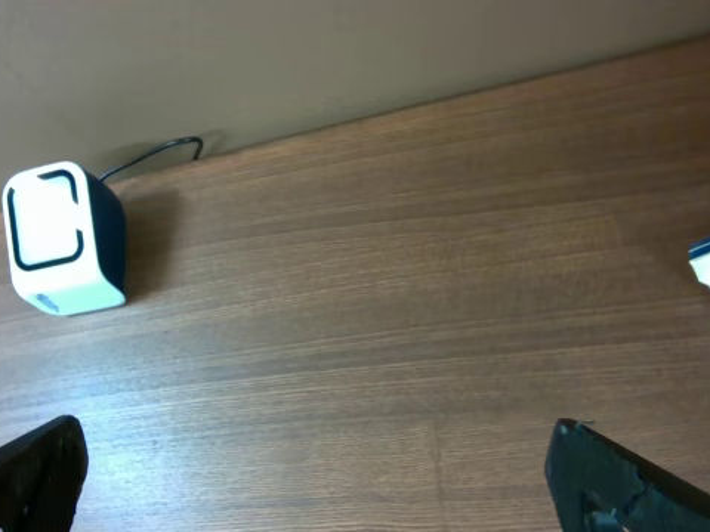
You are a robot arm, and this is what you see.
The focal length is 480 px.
Estimate depth: pixel (x=639, y=228). (Unit: centimeters) Round it. Return JSON.
=> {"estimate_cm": 39}
What's the spatial distance between the scanner at (x=65, y=240) and pixel (x=403, y=340) (centimeters)? Round it. Return JSON.
=> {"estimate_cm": 30}
From the camera, how far is the scanner at (x=65, y=240) (centimeters)? Round it. Return JSON.
=> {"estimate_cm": 40}
